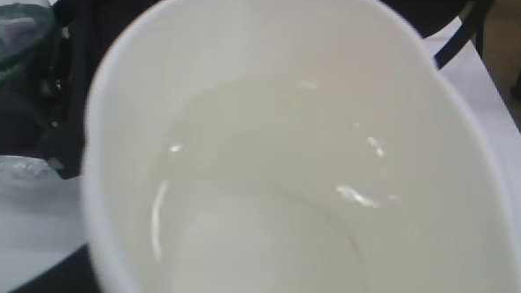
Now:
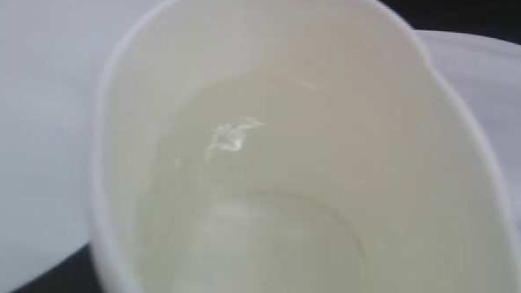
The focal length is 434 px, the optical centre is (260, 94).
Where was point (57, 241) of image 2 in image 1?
out of view
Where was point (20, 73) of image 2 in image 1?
out of view
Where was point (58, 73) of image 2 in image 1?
out of view
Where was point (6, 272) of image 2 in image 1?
out of view
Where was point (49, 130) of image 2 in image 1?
out of view
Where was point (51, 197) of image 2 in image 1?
out of view
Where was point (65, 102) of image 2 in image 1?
out of view
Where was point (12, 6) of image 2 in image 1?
out of view
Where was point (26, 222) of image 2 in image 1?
out of view
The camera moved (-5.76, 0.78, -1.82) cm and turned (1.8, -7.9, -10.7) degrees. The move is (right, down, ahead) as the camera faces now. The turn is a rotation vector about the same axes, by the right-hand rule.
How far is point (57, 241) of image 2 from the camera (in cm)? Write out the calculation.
Match in image 1: out of view, so can't triangulate
Depth by eye ~ 21.2 cm
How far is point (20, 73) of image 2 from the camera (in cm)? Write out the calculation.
Match in image 1: out of view, so can't triangulate
Depth by eye ~ 31.0 cm
